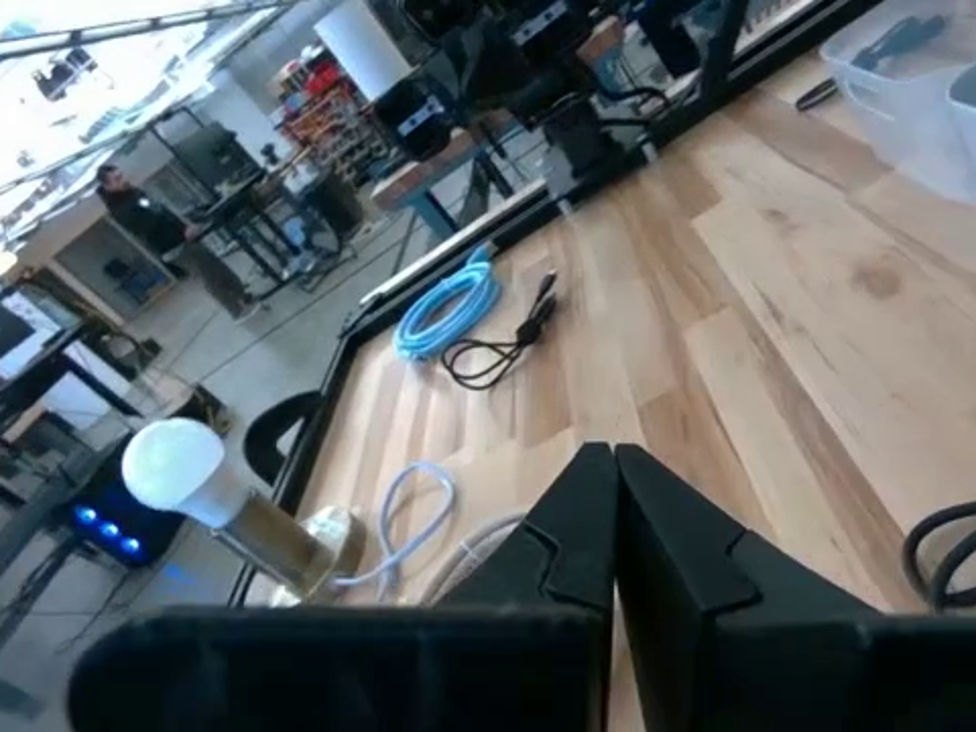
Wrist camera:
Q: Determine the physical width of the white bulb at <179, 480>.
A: 5.4 cm
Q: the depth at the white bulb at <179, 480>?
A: 40.7 cm
